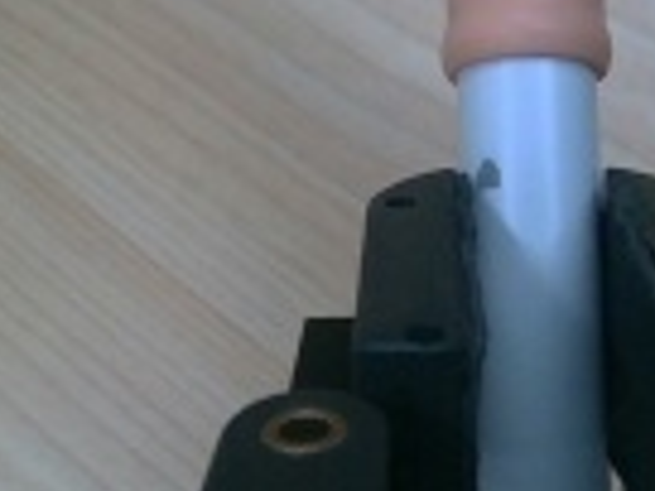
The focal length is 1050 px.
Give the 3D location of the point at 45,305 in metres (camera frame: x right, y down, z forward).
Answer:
(-0.042, 0.009, 0.166)

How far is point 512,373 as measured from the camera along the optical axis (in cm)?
9.3

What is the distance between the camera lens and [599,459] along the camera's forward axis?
0.09 metres

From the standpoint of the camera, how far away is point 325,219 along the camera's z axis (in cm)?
16.5

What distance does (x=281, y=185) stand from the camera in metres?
0.17

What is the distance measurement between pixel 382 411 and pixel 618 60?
0.355 feet

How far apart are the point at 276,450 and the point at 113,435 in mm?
97

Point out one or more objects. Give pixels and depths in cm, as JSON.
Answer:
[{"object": "grey barrel", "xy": [532, 89], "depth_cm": 9.8}]

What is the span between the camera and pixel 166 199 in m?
0.17

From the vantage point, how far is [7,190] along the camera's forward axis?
0.17 metres

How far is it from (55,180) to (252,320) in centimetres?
3.9

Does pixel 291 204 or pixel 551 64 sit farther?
pixel 291 204

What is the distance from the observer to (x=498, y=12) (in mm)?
100

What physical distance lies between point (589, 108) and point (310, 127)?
72 mm

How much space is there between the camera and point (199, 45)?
0.17 m

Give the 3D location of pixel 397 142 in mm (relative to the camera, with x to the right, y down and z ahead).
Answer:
(11, -17, 166)

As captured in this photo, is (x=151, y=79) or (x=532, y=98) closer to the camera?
(x=532, y=98)
